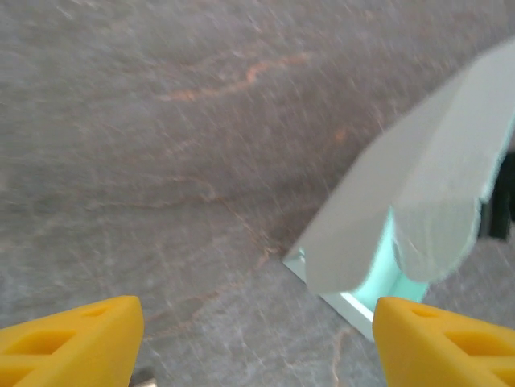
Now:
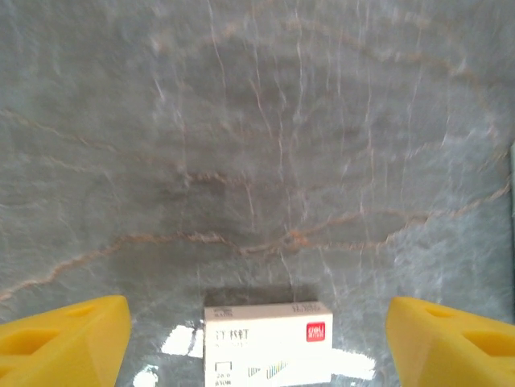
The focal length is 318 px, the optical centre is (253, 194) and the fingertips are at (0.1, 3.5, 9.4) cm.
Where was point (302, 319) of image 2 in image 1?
out of view
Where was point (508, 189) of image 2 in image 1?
[267, 254]
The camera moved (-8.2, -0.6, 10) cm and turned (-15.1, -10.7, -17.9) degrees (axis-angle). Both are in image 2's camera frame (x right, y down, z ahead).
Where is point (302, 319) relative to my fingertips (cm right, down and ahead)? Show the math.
Same point in image 1: out of view, so can't triangulate
Depth ≈ 13.4 cm
Right of the camera = (x − centre x) × depth ÷ focal length = (302 − 253) × 13.4 ÷ 318 = 2.1 cm
Down from the camera = (y − centre y) × depth ÷ focal length = (319 − 194) × 13.4 ÷ 318 = 5.3 cm
Offset = (right, down, depth) − fingertips = (2.1, 5.3, 13.4) − (0.1, 3.5, 9.4) = (2.0, 1.8, 4.0) cm
Between the fingers? no
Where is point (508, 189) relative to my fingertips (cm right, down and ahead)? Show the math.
Same point in image 1: (267, 254)
Lens distortion: small
Corrected for the turn = (267, 254) rotated by (15.1, 10.7, 17.9) degrees = (320, 182)
Parallax in x = 320 − 508 = -188 px
Pixels from centre = 320 − 253 = 67 px
Depth = (focal length × move right − pixels from centre × move ahead) ÷ parallax = (318 × (-8.2) − 67 × 10) ÷ (-188) = (-2607.6 − 670) ÷ (-188) = -3277.6 ÷ (-188) = 17.4 cm
Right of the camera = (x − centre x) × depth ÷ focal length = (508 − 253) × 17.4 ÷ 318 = 14.0 cm
Down from the camera = (y − centre y) × depth ÷ focal length = (189 − 194) × 17.4 ÷ 318 = -0.3 cm
Offset = (right, down, depth) − fingertips = (14.0, -0.3, 17.4) − (0.1, 3.5, 9.4) = (13.9, -3.8, 8.0) cm
Between the fingers? no
